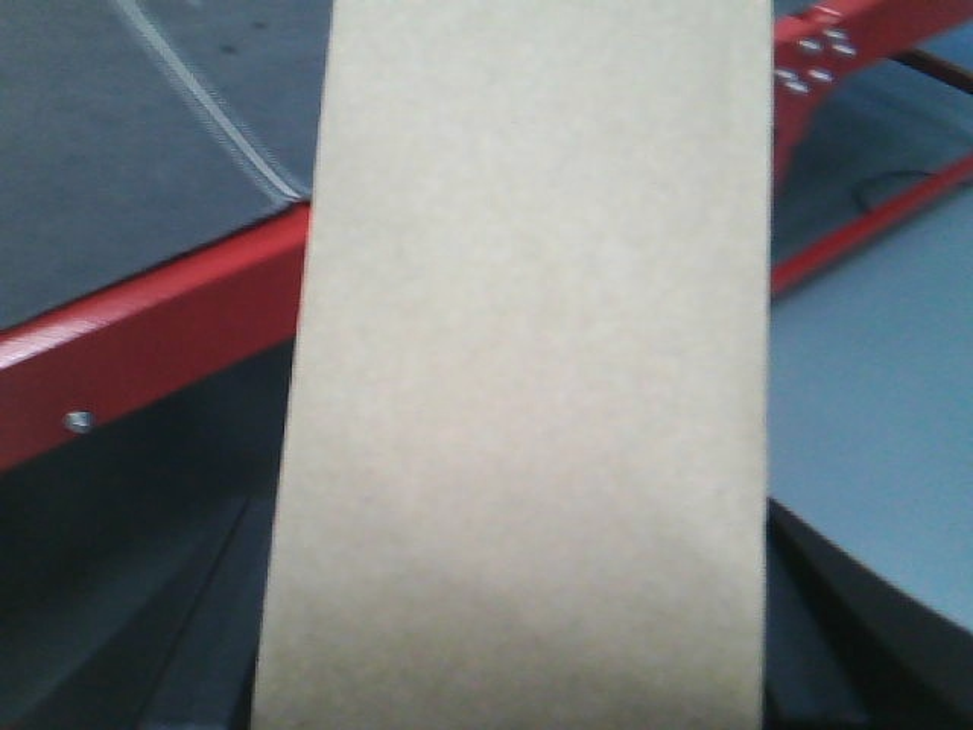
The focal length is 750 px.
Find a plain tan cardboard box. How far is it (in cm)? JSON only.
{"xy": [532, 382], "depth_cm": 8.2}
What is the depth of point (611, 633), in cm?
7.7
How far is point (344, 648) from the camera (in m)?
0.077
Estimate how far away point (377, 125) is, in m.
0.089
